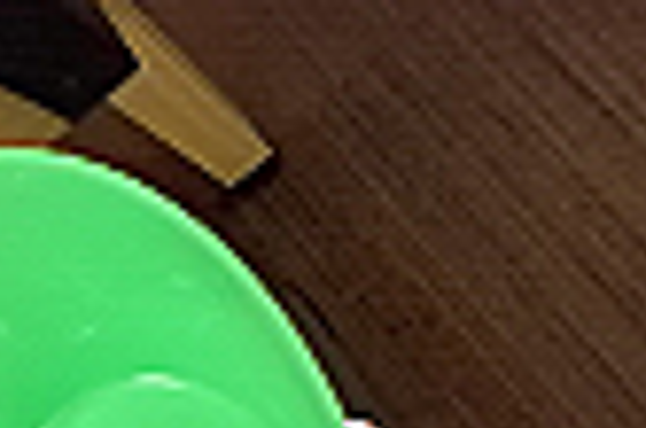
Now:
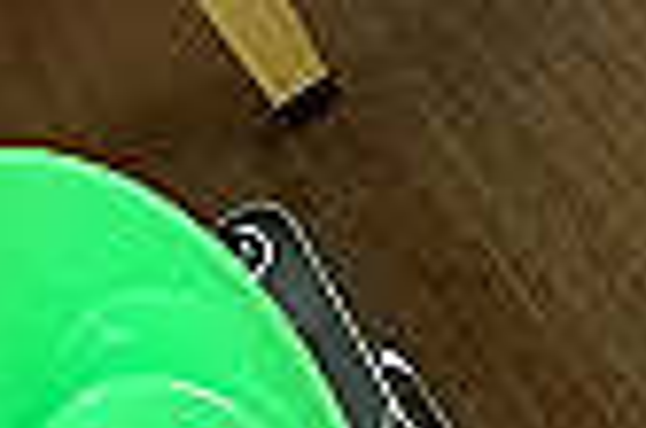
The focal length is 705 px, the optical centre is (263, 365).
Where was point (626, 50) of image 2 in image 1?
[529, 111]
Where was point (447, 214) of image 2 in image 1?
[390, 264]
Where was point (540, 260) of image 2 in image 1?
[474, 300]
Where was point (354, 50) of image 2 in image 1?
[291, 120]
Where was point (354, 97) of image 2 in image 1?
[297, 165]
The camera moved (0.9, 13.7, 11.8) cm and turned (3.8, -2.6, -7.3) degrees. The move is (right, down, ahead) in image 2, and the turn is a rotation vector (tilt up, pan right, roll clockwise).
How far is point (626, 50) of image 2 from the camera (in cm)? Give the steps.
Match in image 1: (529, 111)
Lens distortion: small
With the camera's turn undone = (529, 111) rotated by (-3.8, 2.6, 7.3) degrees = (588, 196)
Shift in y = 196 - 50 = 146 px
Pixels from centre = 196 - 365 = -169 px
Depth = (focal length * move down - pixels from centre * move ahead) / shift = (705 * 13.7 - (-169) * 11.8) / 146 = (9658.5 - (-1994.2)) / 146 = 11652.7 / 146 = 79.8 cm
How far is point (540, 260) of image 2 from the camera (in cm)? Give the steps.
Match in image 1: (474, 300)
Lens distortion: small
With the camera's turn undone = (474, 300) rotated by (-3.8, 2.6, 7.3) degrees = (512, 376)
Shift in y = 376 - 260 = 116 px
Pixels from centre = 376 - 365 = 11 px
Depth = (focal length * move down - pixels from centre * move ahead) / shift = (705 * 13.7 - 11 * 11.8) / 116 = (9658.5 - 129.8) / 116 = 9528.7 / 116 = 82.1 cm
